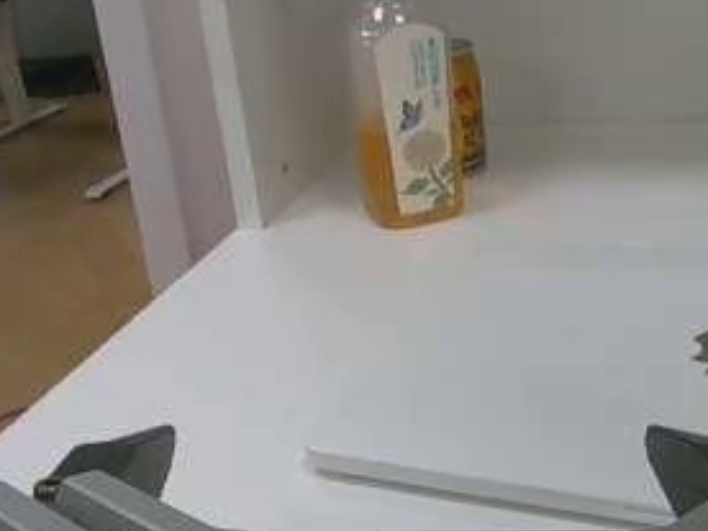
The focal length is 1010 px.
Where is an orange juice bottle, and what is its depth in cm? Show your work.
Location: (398, 52)
Edges: (352, 63), (446, 54)
Size in pixels = sqrt((446 - 352)^2 + (63 - 54)^2) = 94 px
Actual size ≈ 5.7 cm
Depth = focal length * actual size / size in pixels = 1010 * 5.7 / 94 = 61.2 cm
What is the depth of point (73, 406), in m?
0.477
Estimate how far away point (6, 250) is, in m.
2.936
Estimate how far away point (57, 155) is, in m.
3.825
